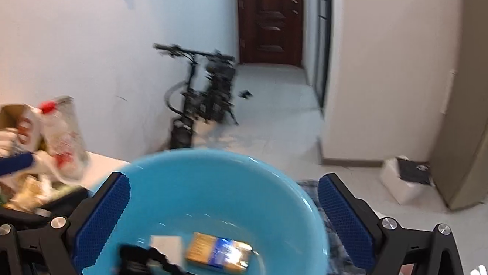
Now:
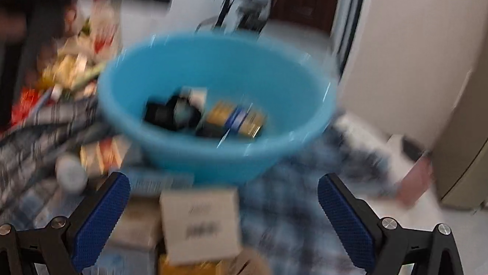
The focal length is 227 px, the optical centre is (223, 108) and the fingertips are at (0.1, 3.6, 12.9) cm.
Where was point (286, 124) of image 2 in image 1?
[277, 252]
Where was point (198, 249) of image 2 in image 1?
out of view
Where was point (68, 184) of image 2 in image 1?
out of view
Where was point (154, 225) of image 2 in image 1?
out of view
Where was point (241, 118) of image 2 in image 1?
[225, 253]
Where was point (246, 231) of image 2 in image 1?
out of view
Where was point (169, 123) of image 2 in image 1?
out of view
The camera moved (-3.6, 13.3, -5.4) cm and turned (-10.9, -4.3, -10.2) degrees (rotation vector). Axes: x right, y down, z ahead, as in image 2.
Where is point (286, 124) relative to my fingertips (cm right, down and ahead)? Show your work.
In image 1: (277, 252)
Lens distortion: too large to triangulate
Depth by eye ≈ 33.4 cm
Right of the camera ≈ 9.6 cm
Down from the camera ≈ 2.4 cm
From the fingertips = (right, down, depth) - fingertips = (9.6, 2.4, 33.4) - (0.1, 3.6, 12.9) = (9.5, -1.2, 20.5) cm
Between the fingers? no
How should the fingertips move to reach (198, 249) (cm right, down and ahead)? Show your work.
In image 1: out of view, so can't triangulate
Depth by eye ≈ 14.8 cm
Right of the camera ≈ -1.9 cm
Down from the camera ≈ 10.7 cm
From the fingertips = (right, down, depth) - fingertips = (-1.9, 10.7, 14.8) - (0.1, 3.6, 12.9) = (-2.0, 7.1, 1.9) cm
Between the fingers? no
